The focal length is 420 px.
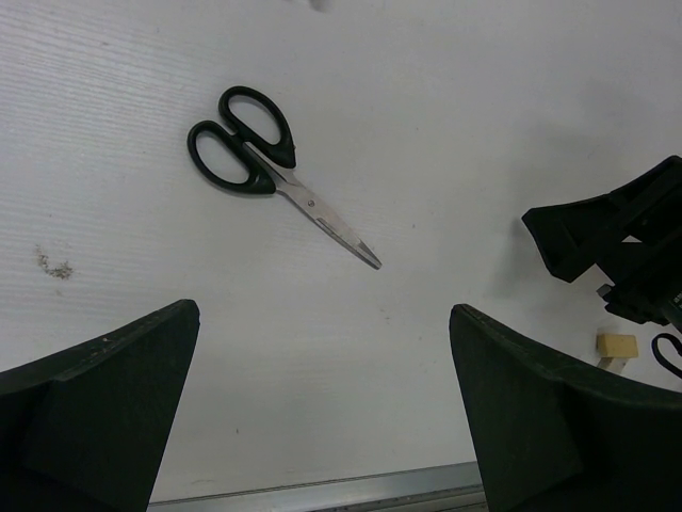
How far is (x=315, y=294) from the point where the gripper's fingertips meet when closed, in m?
0.142

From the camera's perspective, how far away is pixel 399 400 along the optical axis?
0.324 metres

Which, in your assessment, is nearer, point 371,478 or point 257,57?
point 257,57

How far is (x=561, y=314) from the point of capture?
394 mm

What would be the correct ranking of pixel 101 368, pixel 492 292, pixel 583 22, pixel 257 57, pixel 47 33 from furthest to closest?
1. pixel 583 22
2. pixel 492 292
3. pixel 257 57
4. pixel 47 33
5. pixel 101 368

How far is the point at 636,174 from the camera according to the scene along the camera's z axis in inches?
16.99

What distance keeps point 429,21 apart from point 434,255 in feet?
0.593

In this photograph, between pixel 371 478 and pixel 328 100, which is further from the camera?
pixel 371 478

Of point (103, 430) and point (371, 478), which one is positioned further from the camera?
point (371, 478)

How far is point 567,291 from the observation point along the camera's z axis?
0.396 m

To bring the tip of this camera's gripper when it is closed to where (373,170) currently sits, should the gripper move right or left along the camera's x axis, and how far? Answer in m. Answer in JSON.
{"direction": "right", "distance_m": 0.032}

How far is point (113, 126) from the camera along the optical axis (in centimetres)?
23.6

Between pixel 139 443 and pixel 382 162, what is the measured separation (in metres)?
0.249

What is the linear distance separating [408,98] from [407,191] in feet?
0.229

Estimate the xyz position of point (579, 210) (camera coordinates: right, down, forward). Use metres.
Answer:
(0.175, -0.037, 0.298)

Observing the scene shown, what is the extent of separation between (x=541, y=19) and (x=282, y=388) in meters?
0.383

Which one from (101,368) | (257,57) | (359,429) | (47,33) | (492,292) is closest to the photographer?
(101,368)

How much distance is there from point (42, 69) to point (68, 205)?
0.238 ft

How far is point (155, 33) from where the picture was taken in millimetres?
242

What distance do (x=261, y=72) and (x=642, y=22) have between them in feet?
1.352

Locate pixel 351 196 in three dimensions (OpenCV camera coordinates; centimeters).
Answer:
(1.0, -4.7, 29.9)

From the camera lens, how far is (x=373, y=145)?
0.304 m

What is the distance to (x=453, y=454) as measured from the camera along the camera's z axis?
34.9cm

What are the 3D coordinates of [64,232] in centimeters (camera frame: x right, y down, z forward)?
(-15.1, -1.7, 22.8)

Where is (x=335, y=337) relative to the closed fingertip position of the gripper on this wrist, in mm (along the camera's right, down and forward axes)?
(4, 37, 149)

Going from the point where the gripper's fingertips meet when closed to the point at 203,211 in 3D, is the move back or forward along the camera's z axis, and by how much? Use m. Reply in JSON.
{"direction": "forward", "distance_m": 0.108}

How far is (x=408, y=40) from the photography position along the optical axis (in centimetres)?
31.2
